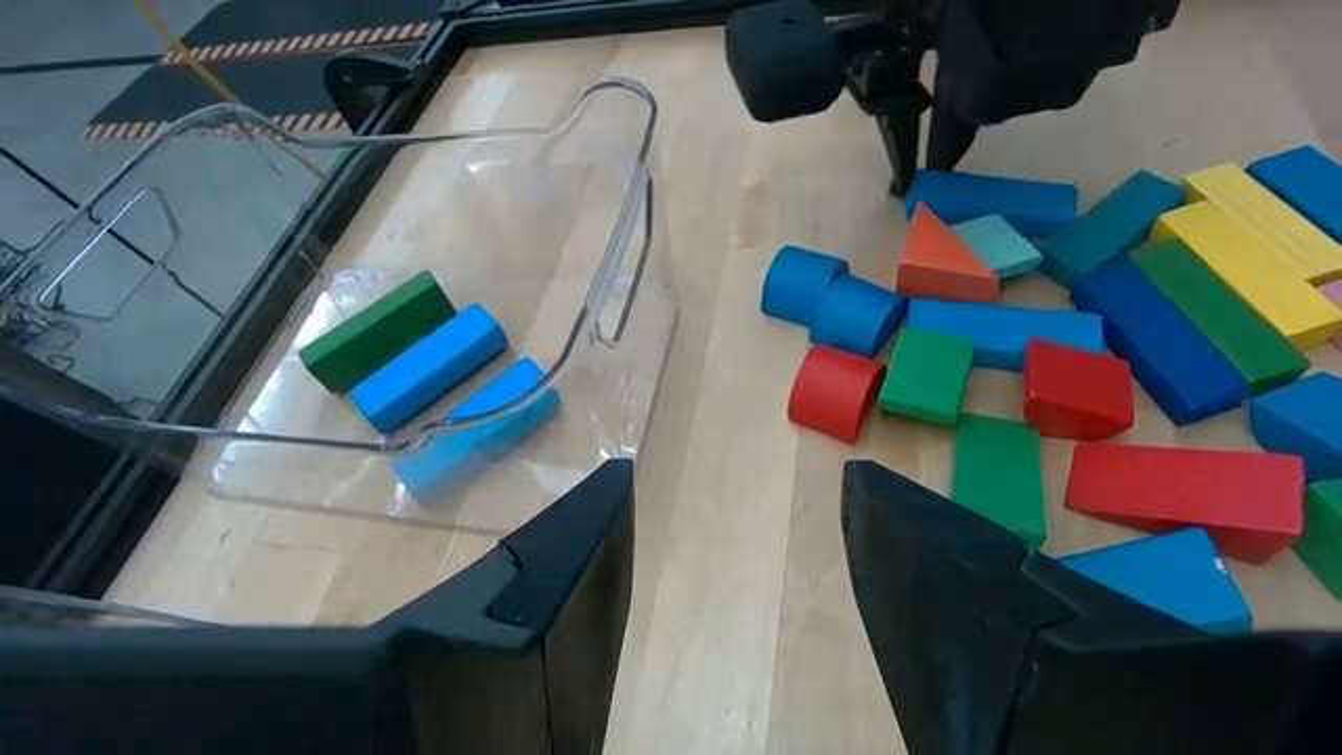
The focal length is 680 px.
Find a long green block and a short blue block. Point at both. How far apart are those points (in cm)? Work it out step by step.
Long green block: at (361, 344), depth ≈ 33.2 cm
Short blue block: at (445, 357), depth ≈ 31.9 cm
Difference in the image plane ≈ 4.6 cm
Depth difference = 33.2 − 31.9 = 1.3 cm
Straight-line distance = √(difference in the image plane² + depth difference²) = √(4.6² + 1.3²) = 4.8 cm
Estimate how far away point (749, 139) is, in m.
0.405
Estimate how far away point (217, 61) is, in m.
2.789
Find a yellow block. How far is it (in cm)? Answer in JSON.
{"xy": [1280, 294], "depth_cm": 26.1}
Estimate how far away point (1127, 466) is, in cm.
23.8
